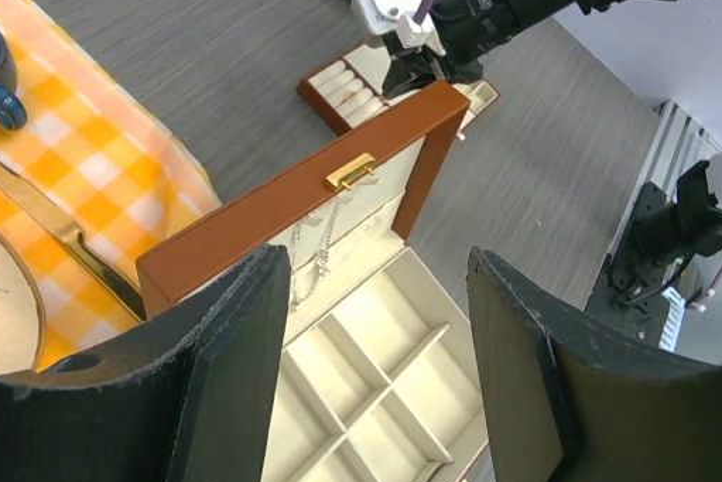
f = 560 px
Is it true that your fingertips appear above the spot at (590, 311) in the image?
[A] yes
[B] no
A
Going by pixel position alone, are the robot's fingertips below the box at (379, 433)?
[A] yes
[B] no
B
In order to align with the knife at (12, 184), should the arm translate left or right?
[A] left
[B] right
A
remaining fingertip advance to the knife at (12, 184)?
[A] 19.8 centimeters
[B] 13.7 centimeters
A
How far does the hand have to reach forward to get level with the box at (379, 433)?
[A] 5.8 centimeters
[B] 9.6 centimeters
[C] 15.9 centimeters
A
